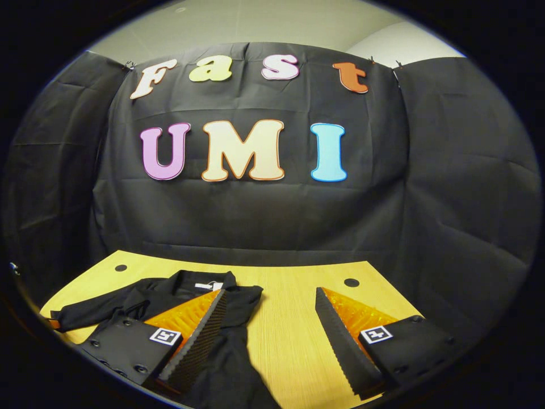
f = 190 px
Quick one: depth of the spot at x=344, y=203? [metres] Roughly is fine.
0.82 metres or so.

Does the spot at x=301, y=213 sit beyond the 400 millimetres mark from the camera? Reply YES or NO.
YES

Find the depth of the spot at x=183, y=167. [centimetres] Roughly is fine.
The spot at x=183, y=167 sits about 78 centimetres away.

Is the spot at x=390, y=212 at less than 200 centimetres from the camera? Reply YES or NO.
YES

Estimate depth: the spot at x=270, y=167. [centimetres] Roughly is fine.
Estimated at 80 centimetres.

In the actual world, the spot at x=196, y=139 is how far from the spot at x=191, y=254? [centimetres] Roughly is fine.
Straight line: 63 centimetres.

